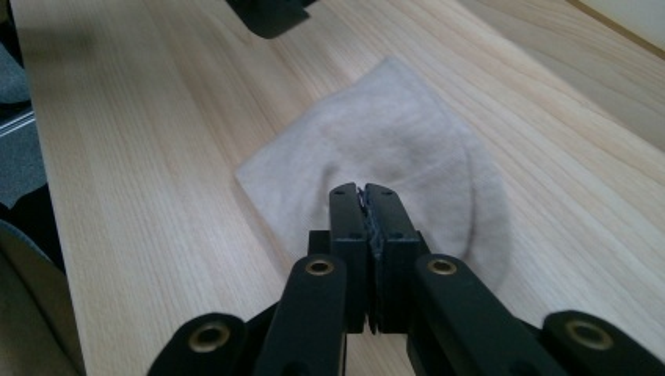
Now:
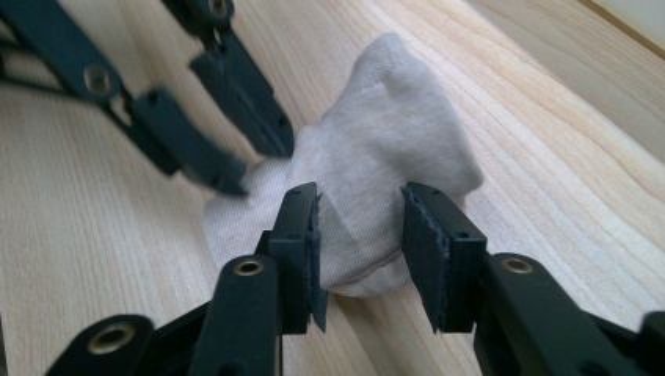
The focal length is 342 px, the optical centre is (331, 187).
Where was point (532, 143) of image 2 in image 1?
[602, 192]
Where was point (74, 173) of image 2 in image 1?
[144, 230]
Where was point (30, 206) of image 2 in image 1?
[105, 264]
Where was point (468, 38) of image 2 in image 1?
[523, 83]
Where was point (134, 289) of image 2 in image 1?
hidden
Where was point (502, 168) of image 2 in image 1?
[574, 219]
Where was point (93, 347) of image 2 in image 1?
on the gripper
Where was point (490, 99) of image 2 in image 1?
[552, 146]
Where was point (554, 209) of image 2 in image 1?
[634, 262]
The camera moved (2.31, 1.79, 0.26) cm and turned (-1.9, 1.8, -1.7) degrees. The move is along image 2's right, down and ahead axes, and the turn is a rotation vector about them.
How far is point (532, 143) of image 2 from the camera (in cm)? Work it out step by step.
Same point in image 1: (602, 192)
Lens distortion: small
Without the rotation = (602, 192) rotated by (1.9, -1.8, 1.7) degrees = (585, 188)
Shift in x = 585 - 532 = 53 px
Pixels from centre = 585 - 331 = 254 px
Depth = (focal length · move right - pixels from centre · move ahead) / shift = (342 · 2.31 - 254 · 0.26) / 53 = (790.02 - 66.04) / 53 = 723.98 / 53 = 13.7 cm
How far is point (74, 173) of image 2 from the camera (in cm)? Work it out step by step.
Same point in image 1: (144, 230)
Lens distortion: small
Without the rotation = (144, 230) rotated by (1.9, -1.8, 1.7) degrees = (129, 213)
Shift in x = 129 - 74 = 55 px
Pixels from centre = 129 - 331 = -202 px
Depth = (focal length · move right - pixels from centre · move ahead) / shift = (342 · 2.31 - (-202) · 0.26) / 55 = (790.02 - (-52.52)) / 55 = 842.54 / 55 = 15.3 cm
